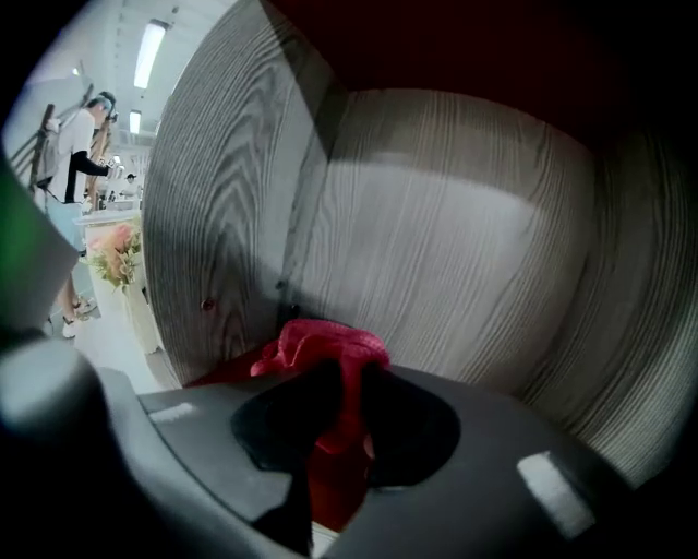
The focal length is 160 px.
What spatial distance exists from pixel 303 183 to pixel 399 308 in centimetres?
13.4

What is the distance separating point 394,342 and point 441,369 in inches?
2.01

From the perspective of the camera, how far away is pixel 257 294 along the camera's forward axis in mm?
127

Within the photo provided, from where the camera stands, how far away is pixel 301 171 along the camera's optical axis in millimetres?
119

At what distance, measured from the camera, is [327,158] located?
5.41 inches

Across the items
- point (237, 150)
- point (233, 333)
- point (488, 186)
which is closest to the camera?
point (237, 150)

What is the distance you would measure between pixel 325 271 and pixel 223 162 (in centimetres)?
12.0

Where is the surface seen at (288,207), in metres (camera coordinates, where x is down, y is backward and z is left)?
(-0.057, -0.123, 0.049)

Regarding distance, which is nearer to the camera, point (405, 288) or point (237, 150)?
point (237, 150)

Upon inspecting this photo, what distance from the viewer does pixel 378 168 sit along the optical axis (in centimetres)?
12.2

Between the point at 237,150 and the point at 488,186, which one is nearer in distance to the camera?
the point at 237,150

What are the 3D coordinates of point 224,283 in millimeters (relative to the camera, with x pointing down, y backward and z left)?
(3, -96, 84)

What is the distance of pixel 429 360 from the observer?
0.13 meters

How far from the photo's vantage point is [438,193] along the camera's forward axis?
107 millimetres

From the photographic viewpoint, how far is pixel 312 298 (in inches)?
6.85

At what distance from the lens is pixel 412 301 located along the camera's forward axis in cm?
13.0

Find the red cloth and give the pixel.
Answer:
[322, 341]

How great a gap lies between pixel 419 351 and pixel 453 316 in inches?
1.71
